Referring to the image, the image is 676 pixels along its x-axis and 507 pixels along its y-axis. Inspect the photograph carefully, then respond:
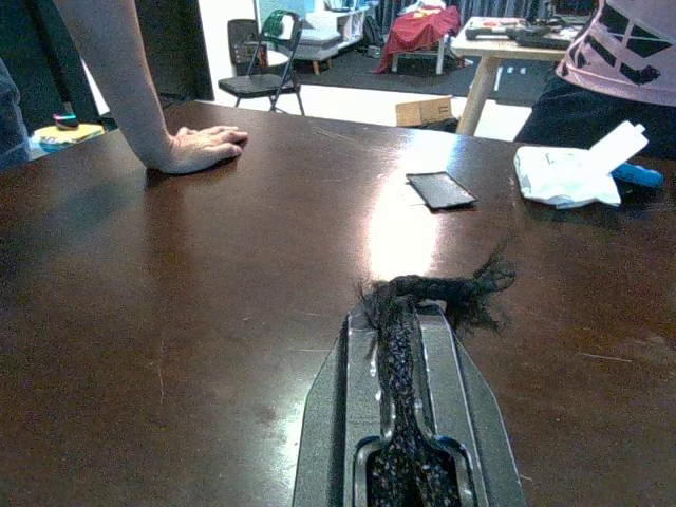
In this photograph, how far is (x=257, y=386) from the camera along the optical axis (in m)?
0.266

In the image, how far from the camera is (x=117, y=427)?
240 millimetres

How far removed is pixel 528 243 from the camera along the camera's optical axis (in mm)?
410

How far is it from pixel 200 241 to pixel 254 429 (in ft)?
0.732

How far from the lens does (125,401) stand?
10.00 inches

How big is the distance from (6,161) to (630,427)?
0.820 m

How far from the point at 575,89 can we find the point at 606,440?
0.656 m

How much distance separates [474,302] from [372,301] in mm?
26

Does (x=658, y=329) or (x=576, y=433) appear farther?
(x=658, y=329)

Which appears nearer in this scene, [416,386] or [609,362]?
[416,386]

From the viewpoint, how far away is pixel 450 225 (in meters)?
0.440

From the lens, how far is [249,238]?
16.49 inches

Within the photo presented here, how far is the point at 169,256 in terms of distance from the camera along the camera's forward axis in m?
0.391

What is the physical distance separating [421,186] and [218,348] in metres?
0.319

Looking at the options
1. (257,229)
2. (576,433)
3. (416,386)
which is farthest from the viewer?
(257,229)

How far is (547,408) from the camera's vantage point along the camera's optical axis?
25.5 cm

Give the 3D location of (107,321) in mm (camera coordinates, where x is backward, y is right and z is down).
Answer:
(-314, -175, 52)

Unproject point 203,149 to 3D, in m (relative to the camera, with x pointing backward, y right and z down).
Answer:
(-0.555, -0.181, -0.134)

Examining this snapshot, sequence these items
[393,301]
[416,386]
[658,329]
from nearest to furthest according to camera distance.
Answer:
[416,386]
[393,301]
[658,329]

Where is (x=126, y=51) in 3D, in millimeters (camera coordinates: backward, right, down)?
(-453, -232, -215)

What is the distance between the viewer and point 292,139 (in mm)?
650

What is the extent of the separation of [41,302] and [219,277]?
0.136 m

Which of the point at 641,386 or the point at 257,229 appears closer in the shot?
the point at 641,386
